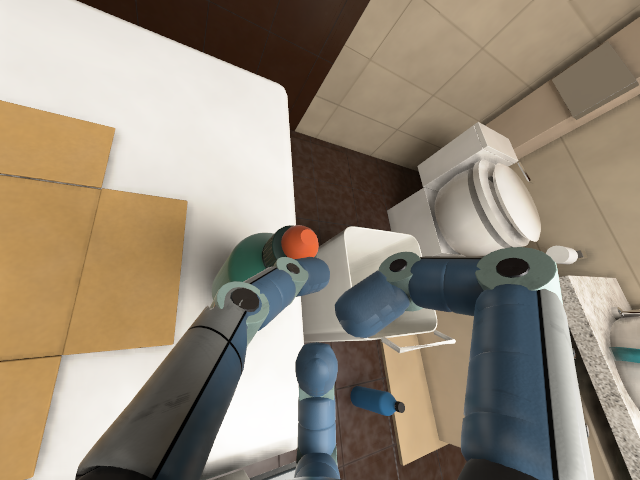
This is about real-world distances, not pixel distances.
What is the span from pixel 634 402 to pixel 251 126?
4.700ft

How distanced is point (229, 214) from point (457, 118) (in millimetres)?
1907

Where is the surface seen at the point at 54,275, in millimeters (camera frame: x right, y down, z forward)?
(-265, 35, 251)

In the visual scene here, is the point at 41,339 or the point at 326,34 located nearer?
the point at 41,339

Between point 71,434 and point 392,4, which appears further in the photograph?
point 392,4

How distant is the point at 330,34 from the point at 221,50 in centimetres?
51.6

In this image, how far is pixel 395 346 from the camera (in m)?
0.70

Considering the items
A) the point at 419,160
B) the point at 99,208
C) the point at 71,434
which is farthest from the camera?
the point at 419,160

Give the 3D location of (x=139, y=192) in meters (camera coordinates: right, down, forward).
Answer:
(-0.229, -0.060, 0.318)

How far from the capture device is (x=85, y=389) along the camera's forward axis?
237 mm

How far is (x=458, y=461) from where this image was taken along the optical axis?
1419 millimetres

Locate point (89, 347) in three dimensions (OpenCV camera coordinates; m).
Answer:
(-0.223, 0.104, 0.243)

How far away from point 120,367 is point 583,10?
2.07m

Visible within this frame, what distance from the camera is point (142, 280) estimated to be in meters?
0.28

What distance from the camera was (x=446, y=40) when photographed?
1.24 metres

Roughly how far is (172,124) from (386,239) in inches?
33.80

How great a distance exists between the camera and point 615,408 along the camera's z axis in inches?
32.23

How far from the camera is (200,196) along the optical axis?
1.164 ft

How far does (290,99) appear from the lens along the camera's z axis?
1463mm

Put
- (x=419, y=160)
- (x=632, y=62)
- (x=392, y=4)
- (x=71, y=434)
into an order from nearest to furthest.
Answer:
(x=71, y=434)
(x=392, y=4)
(x=632, y=62)
(x=419, y=160)

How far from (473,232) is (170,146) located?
4.562 ft

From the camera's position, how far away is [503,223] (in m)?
1.21

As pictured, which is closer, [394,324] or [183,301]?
[183,301]
